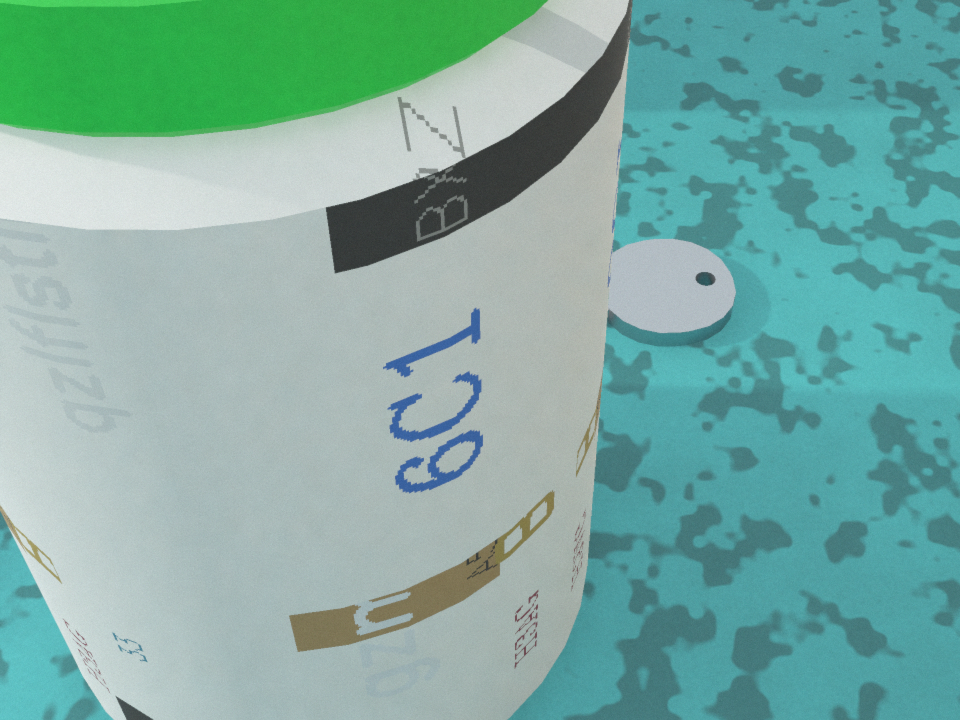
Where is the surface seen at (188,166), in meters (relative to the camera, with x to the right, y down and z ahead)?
(-0.023, -0.015, 0.101)

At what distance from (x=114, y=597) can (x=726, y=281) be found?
0.144 metres

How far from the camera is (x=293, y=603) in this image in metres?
0.142

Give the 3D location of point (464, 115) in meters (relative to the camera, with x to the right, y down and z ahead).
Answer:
(-0.001, -0.021, 0.107)

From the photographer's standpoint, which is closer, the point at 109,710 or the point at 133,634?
the point at 133,634

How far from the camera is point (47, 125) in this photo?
0.098 meters

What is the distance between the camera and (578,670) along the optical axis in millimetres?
198

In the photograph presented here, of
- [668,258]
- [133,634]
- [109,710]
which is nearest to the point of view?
[133,634]

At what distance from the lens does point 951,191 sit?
0.897 feet

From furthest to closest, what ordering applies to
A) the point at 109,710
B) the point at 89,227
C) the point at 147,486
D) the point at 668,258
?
the point at 668,258 > the point at 109,710 > the point at 147,486 > the point at 89,227

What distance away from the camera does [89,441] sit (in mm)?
123

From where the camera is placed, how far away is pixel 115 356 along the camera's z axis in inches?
4.42

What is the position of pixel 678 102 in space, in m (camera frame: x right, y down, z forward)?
(0.046, -0.060, 0.297)

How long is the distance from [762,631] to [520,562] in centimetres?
6.1

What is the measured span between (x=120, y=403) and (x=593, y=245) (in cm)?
5.1

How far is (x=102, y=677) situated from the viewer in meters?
0.172

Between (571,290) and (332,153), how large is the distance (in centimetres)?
3.9

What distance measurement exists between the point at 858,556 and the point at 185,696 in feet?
0.368

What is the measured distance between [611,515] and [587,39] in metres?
0.117

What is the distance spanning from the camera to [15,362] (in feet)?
0.386

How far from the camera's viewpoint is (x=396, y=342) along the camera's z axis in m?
0.117

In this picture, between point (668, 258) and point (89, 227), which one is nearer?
point (89, 227)
